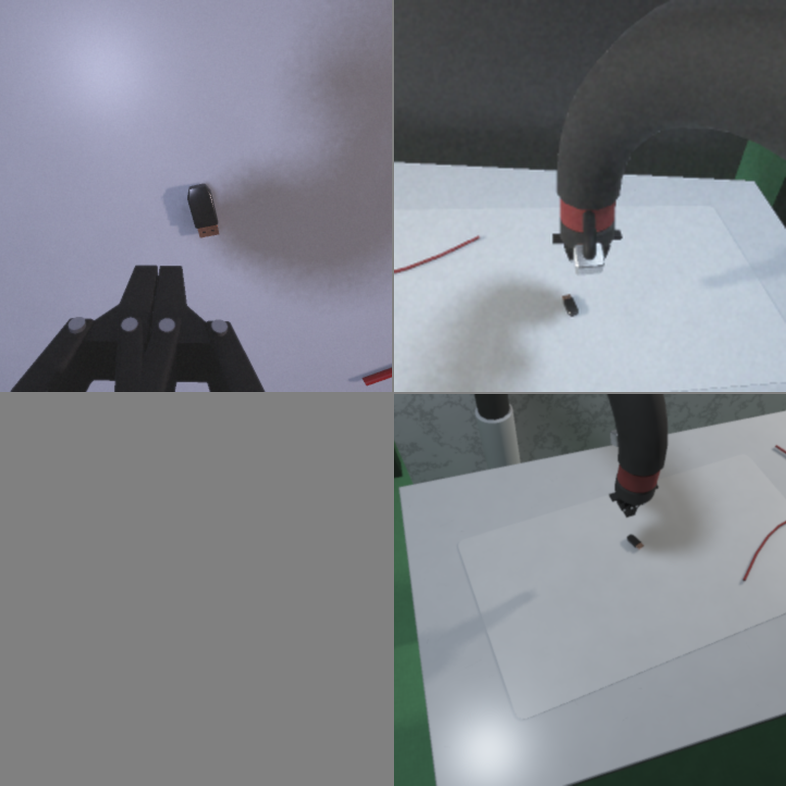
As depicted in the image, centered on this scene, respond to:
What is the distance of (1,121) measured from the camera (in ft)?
0.58

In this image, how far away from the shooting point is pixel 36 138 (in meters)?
0.18

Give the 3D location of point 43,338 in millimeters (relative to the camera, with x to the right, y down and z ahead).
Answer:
(-138, 129, 252)

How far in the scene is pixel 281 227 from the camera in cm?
20.4

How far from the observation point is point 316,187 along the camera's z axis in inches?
7.55

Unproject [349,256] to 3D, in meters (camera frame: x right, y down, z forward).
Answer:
(0.112, 0.045, 0.212)

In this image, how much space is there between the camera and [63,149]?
0.606ft

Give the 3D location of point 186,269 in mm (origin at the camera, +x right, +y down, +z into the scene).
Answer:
(-7, 57, 220)

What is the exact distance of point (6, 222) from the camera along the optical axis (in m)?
0.21

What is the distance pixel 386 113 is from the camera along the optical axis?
173 mm

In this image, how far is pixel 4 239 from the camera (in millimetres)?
213

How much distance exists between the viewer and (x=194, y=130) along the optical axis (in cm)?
17.8

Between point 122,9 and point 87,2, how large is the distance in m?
0.02
